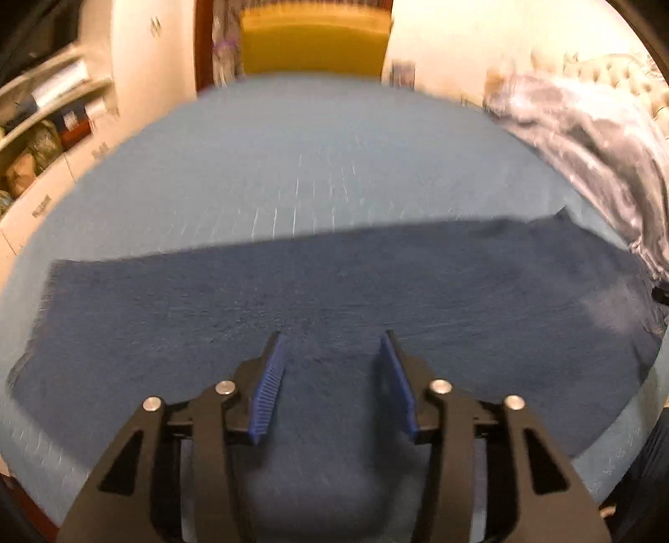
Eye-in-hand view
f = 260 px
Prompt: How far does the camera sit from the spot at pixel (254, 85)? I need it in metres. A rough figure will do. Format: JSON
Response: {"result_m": 0.83}

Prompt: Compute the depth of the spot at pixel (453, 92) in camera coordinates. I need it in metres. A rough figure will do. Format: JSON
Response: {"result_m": 1.62}

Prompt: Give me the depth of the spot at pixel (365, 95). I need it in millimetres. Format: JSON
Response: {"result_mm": 741}

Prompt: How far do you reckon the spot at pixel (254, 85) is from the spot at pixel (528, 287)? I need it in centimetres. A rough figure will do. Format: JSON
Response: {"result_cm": 116}

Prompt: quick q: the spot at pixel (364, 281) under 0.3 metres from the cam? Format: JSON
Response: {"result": true}

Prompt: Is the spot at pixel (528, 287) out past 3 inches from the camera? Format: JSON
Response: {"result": true}

